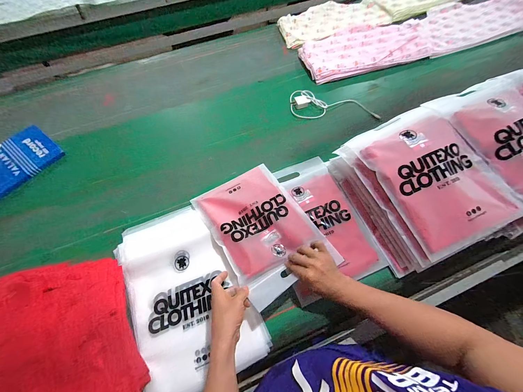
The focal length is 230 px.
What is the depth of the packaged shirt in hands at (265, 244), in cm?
58.8
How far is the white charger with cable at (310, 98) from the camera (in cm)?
80.5
